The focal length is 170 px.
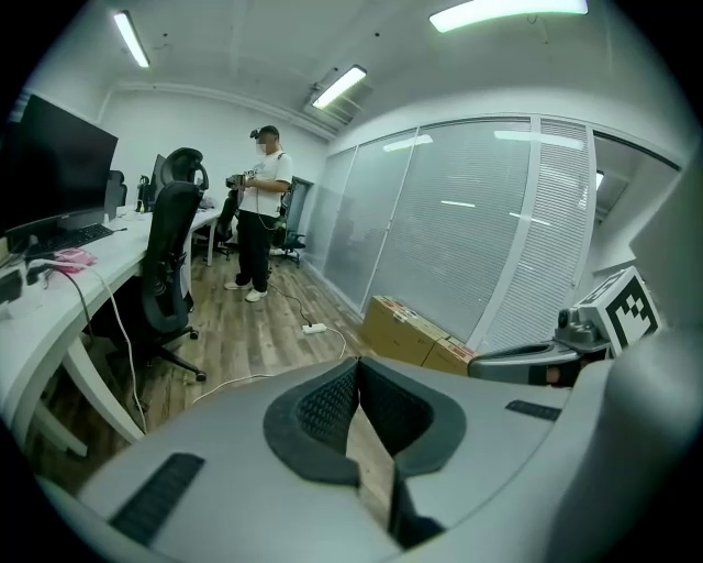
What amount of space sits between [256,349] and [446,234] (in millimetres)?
1789

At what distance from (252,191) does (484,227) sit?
203.9 cm

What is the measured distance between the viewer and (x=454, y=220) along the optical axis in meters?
1.260

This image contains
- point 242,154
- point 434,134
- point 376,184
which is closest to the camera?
point 434,134

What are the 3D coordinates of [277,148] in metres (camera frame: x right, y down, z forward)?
(-0.780, -1.281, 1.321)

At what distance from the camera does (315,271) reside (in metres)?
3.142

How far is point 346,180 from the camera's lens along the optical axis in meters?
2.582

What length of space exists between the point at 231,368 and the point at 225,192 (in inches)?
125.37

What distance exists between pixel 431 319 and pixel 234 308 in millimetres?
1853

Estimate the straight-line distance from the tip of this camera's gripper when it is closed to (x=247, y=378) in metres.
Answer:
1.131

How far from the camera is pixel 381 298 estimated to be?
157.0 cm

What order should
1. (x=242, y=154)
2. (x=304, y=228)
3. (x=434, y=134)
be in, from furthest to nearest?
(x=304, y=228) > (x=242, y=154) > (x=434, y=134)

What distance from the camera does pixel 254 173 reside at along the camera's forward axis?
4.287 feet

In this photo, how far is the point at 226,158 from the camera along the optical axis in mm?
2207

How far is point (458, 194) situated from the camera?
1.222 meters

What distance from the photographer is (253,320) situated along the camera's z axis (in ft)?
4.420

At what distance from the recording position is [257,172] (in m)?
1.300

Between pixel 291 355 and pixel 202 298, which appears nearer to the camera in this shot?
pixel 291 355

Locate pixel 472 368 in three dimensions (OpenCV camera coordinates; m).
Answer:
(0.113, 0.088, 0.128)

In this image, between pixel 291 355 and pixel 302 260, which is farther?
pixel 302 260

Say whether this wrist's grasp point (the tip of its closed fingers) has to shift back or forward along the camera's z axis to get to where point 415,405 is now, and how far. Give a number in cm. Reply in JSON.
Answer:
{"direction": "back", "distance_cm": 5.5}

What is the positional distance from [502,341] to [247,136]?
4619 millimetres

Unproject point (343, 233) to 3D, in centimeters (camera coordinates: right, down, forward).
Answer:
(-19.2, -67.9, 251.4)

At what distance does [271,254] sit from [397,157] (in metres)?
2.851

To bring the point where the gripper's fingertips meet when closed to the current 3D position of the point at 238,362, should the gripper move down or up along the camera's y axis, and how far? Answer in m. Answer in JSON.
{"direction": "down", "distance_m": 0.512}

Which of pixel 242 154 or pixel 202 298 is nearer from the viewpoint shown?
pixel 202 298

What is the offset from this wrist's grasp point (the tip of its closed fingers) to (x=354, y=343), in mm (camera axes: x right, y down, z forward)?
(-21, 583, 1418)
